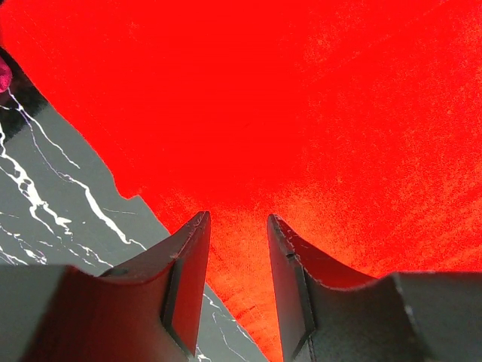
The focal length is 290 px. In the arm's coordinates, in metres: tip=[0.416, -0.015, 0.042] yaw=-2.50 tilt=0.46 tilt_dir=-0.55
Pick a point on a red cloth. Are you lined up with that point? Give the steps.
Red cloth: pixel (328, 115)
Where the gripper would land: (248, 195)
Error right in the picture ≈ 0.040 m
Error up in the picture ≈ 0.050 m
Picture right, in the arm's axes = (cos(yaw), sin(yaw)) = (cos(-2.50), sin(-2.50)) = (-0.801, -0.598)
Picture up, in the arm's axes = (-sin(yaw), cos(yaw)) = (0.598, -0.801)
Move = error right * picture right + error up * picture up = 0.040 * (-0.801, -0.598) + 0.050 * (0.598, -0.801) = (-0.002, -0.064) m
Target = tip + move = (0.416, -0.015) + (-0.002, -0.064) = (0.414, -0.079) m
Distance to move = sqrt((-0.002)^2 + (-0.064)^2) = 0.064 m
Lined up (within 0.02 m)? 0.064 >= 0.02, so no
